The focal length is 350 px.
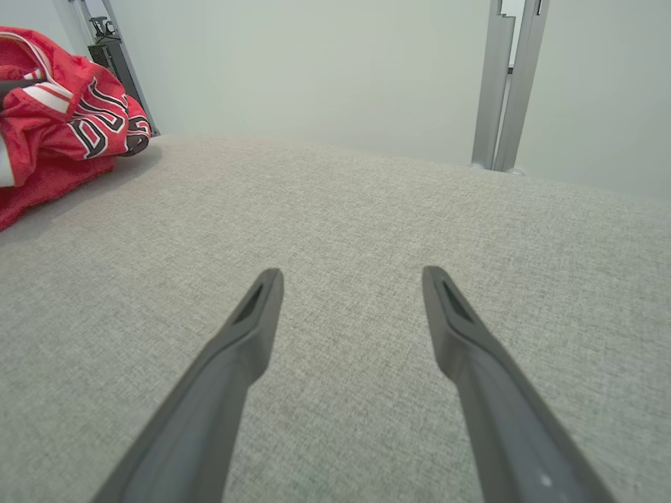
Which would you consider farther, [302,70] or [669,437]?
[302,70]

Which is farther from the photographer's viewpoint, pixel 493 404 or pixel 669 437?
pixel 669 437

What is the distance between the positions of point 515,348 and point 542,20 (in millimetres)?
531

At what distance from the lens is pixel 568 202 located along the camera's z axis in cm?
24.7

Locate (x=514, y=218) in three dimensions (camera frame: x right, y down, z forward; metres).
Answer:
(0.119, -0.022, 0.227)

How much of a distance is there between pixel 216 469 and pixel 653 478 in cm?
13.1

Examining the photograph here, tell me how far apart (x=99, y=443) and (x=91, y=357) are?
50mm

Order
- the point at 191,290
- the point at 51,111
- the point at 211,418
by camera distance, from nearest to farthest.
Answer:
1. the point at 211,418
2. the point at 191,290
3. the point at 51,111

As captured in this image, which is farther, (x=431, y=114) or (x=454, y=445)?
(x=431, y=114)

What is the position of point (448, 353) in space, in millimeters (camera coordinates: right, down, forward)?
(28, 26, 85)

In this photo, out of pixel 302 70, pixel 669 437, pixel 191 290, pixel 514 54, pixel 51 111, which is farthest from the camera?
pixel 302 70

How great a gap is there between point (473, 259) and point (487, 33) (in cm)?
48.5

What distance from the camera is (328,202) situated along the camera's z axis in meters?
0.264

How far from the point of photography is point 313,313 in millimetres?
172

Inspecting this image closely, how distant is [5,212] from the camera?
0.296 metres

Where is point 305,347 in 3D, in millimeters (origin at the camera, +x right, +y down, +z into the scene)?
(-13, 44, 156)

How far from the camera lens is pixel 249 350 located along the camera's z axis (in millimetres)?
82

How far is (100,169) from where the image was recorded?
35.0cm

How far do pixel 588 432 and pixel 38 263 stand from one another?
332 mm

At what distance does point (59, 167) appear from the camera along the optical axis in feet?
1.036

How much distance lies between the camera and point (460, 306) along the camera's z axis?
9.0 cm

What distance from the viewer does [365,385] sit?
0.451ft

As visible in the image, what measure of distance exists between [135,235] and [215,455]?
236 mm
